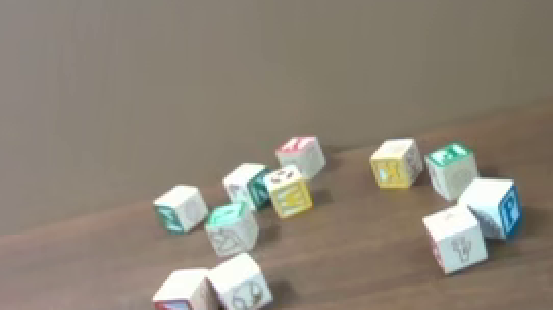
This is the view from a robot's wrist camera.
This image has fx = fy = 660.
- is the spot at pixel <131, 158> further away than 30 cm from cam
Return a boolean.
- True
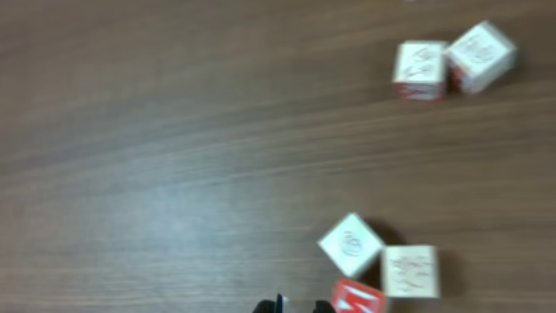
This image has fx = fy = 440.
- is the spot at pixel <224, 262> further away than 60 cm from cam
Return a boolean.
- False
